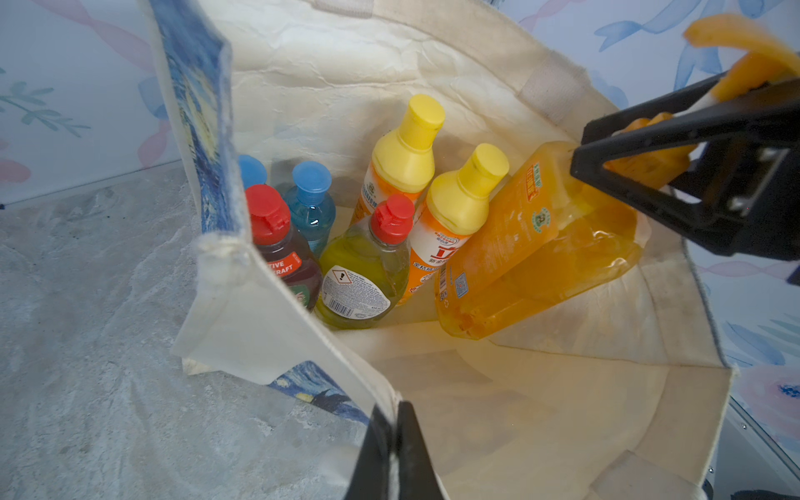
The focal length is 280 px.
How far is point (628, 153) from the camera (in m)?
0.142
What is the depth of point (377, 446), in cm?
7.2
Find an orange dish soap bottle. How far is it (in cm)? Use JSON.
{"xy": [454, 209], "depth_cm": 21.8}
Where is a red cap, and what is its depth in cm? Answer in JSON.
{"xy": [393, 217], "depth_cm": 19.4}
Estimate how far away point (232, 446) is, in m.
0.267
